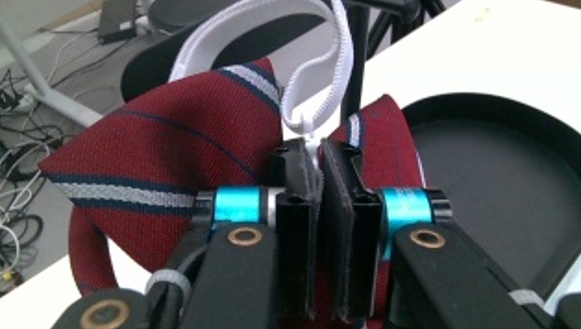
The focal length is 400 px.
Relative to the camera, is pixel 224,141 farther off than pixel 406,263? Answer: Yes
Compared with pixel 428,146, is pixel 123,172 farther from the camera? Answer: No
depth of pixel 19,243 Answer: 1160 mm
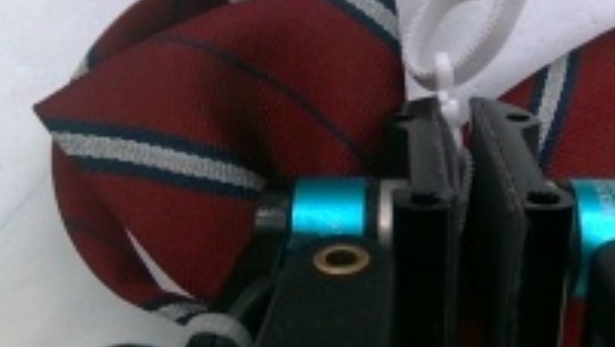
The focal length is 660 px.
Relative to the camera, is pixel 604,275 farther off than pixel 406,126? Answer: No
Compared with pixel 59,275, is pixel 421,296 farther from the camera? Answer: No
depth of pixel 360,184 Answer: 83 mm
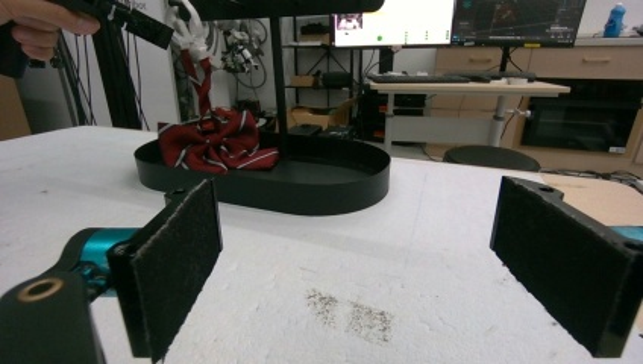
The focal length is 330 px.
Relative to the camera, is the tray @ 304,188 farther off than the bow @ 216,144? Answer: No
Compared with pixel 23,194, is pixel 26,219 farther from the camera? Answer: No
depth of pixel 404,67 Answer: 3044 mm
